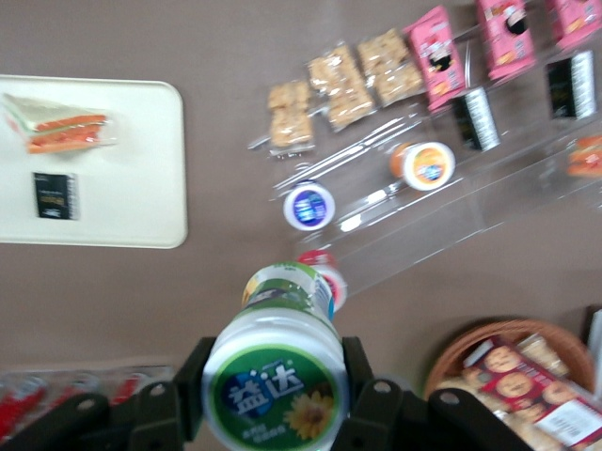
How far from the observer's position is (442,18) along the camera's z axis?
1.574 feet

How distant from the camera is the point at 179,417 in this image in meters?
0.097

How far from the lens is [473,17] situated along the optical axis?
1.756 ft

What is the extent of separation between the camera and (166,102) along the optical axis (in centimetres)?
56.2

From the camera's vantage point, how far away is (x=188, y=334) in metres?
0.654

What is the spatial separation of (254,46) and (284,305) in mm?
510

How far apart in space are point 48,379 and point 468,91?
2.703 feet

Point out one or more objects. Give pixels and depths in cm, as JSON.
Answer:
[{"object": "gum", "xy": [275, 381], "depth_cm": 12.5}]

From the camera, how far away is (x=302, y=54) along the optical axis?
548 mm

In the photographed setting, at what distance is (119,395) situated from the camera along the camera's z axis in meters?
0.626

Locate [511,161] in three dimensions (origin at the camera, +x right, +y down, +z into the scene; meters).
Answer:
(0.335, -0.106, 0.585)

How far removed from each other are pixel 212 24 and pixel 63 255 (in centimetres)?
45.4

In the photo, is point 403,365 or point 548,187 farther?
point 403,365

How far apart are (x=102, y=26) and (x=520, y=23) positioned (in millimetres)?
595

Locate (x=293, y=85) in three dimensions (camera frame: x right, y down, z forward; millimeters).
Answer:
(-18, -210, 538)

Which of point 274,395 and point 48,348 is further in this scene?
point 48,348

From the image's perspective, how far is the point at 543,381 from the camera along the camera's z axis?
1.895ft

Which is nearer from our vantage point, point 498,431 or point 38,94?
point 498,431
